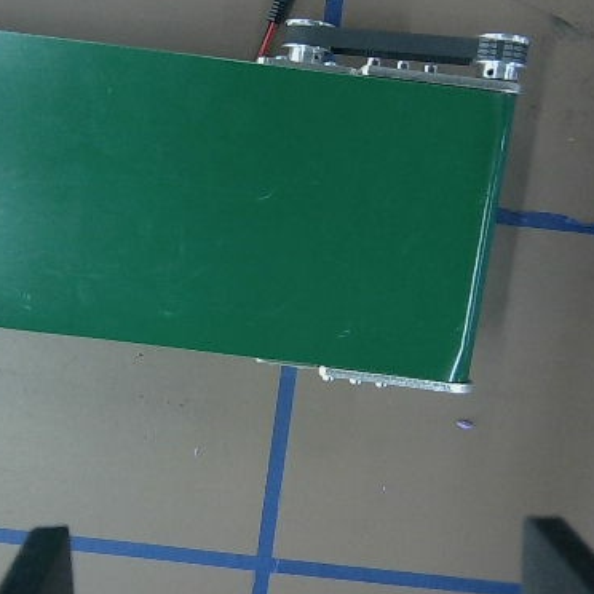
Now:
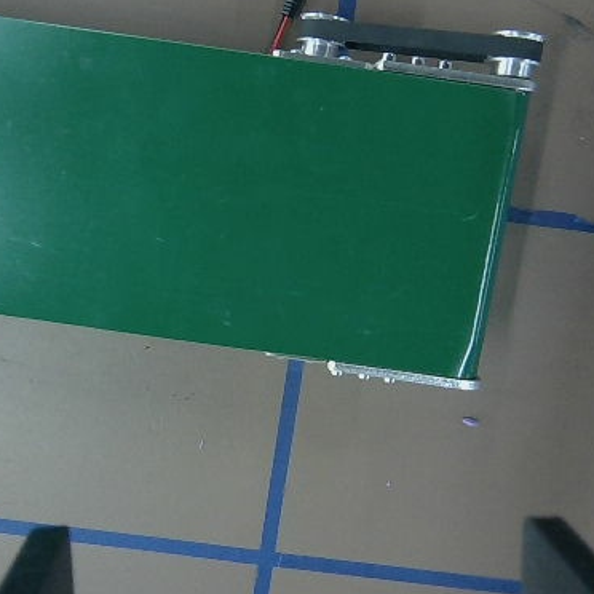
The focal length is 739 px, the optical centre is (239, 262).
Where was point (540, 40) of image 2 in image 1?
[525, 42]
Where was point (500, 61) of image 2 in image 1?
[485, 64]
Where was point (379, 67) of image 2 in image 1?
[364, 72]
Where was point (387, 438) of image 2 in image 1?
[382, 442]
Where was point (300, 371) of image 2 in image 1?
[293, 377]
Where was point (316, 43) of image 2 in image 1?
[302, 50]
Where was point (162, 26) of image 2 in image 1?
[149, 34]
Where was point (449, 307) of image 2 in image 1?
[440, 310]
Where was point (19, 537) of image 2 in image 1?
[17, 544]
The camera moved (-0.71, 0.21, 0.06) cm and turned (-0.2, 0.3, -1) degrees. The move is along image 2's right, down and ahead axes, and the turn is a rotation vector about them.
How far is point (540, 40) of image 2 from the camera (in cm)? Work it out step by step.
In image 1: (525, 42)
Lens distortion: small
Corrected for the turn = (525, 42) rotated by (0.2, -0.3, 1) degrees = (525, 45)
Disparity in x = 525 - 540 = -15 px
Pixels from centre = 525 - 239 = 286 px
Depth = (focal length × move right - pixels from centre × move ahead) / disparity = (739 × (-0.71) - 286 × 0.06) / (-15) = (-524.69 - 17.16) / (-15) = -541.85 / (-15) = 36.1 cm
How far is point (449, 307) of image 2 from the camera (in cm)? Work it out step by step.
In image 1: (440, 310)
Lens distortion: small
Corrected for the turn = (440, 310) rotated by (0.2, -0.3, 1) degrees = (435, 311)
Disparity in x = 435 - 449 = -14 px
Pixels from centre = 435 - 239 = 196 px
Depth = (focal length × move right - pixels from centre × move ahead) / disparity = (739 × (-0.71) - 196 × 0.06) / (-14) = (-524.69 - 11.76) / (-14) = -536.45 / (-14) = 38.3 cm
